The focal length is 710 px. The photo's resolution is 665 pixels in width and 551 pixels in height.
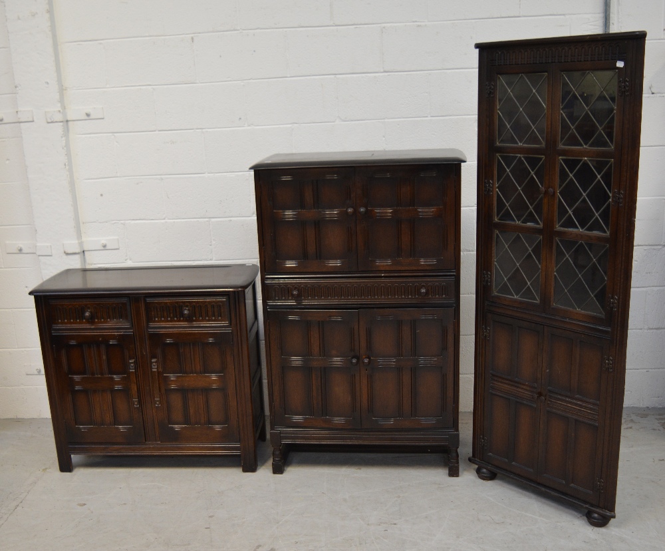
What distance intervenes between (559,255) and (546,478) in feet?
3.40

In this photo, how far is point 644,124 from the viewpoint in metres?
3.80

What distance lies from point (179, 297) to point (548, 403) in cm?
180

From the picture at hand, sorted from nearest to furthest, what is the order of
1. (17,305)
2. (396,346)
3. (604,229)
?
(604,229) → (396,346) → (17,305)

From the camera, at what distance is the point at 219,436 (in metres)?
3.61

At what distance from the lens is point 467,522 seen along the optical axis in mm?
3152

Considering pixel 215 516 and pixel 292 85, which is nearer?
pixel 215 516

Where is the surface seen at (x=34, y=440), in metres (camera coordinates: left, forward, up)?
(1.71, 4.08, -0.95)

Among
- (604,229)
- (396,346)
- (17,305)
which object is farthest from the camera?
(17,305)

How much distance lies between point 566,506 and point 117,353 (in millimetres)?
2274

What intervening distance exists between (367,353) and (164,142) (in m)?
1.64

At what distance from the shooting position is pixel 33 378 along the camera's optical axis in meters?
4.33

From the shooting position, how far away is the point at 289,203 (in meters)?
3.34

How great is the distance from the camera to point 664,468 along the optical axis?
353 centimetres

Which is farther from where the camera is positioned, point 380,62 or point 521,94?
point 380,62

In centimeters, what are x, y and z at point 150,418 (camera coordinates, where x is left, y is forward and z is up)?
(93, 361, -73)

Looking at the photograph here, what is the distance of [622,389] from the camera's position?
299 cm

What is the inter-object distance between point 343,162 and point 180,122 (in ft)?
3.79

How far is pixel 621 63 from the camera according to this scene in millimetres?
2723

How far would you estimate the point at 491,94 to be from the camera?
10.1 feet

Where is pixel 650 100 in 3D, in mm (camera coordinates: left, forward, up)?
(-1686, 3762, 927)

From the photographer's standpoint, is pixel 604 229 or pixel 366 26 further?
pixel 366 26

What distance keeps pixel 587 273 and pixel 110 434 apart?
2.45 metres
